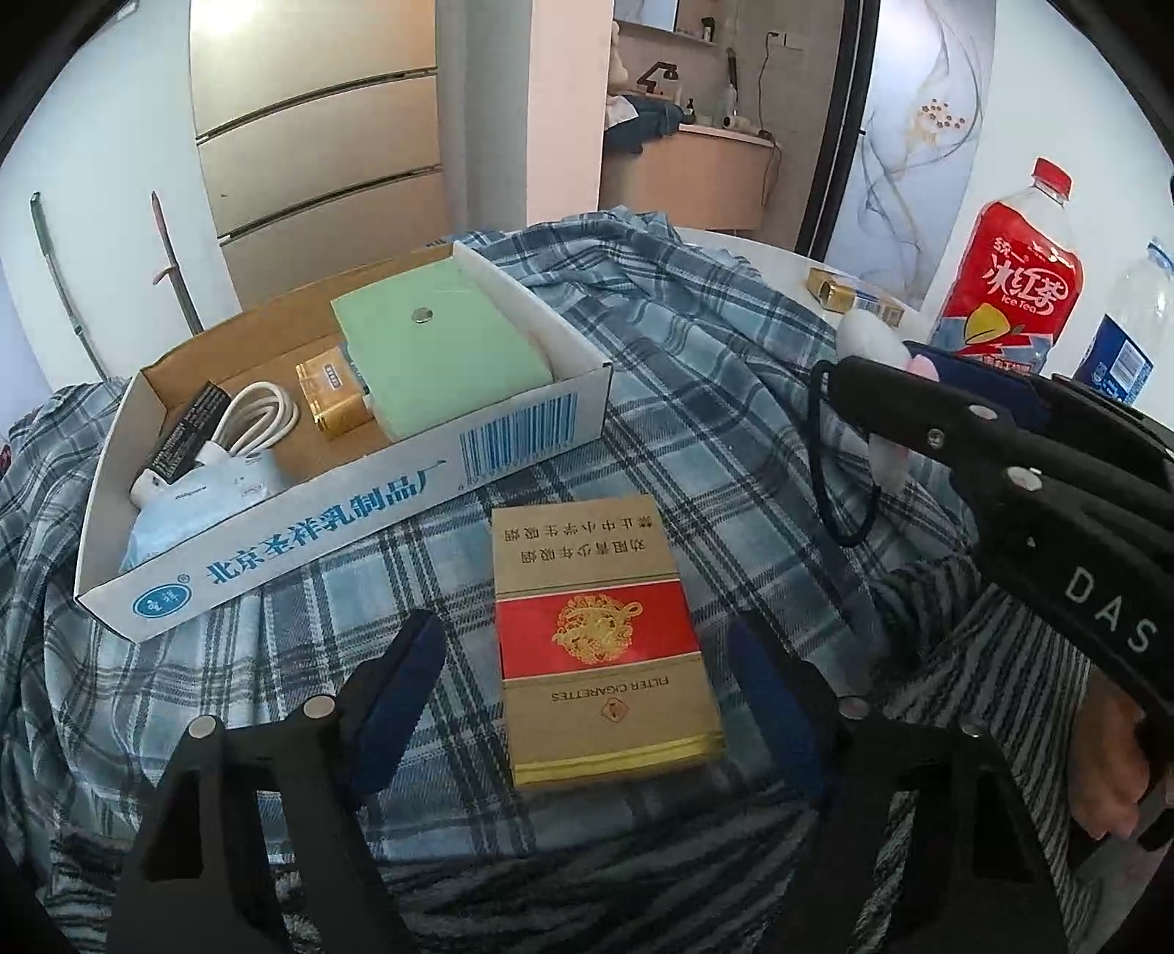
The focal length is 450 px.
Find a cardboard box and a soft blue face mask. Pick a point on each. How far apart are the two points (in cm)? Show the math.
Cardboard box: at (605, 684), depth ≈ 11.0 cm
Soft blue face mask: at (210, 494), depth ≈ 12.5 cm
Offset in the image plane ≈ 15.4 cm
Depth offset = 12.5 - 11.0 = 1.5 cm
Distance = sqrt(offset in the image plane^2 + depth offset^2) = sqrt(15.4^2 + 1.5^2) = 15.5 cm
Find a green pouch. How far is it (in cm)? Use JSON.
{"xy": [434, 349], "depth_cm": 17.2}
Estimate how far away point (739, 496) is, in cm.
18.5
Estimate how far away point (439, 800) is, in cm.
10.4
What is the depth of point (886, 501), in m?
0.173
